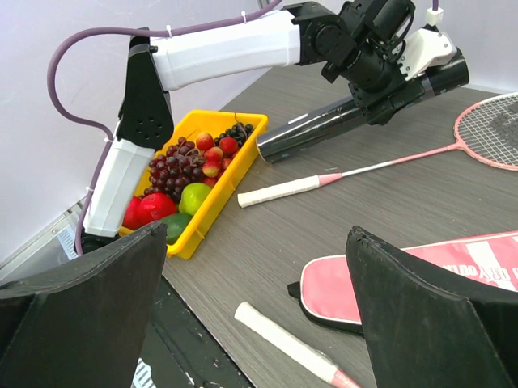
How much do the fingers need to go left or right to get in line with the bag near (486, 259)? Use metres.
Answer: Right 0.311 metres.
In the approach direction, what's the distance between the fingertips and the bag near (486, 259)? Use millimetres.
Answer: 125 millimetres.
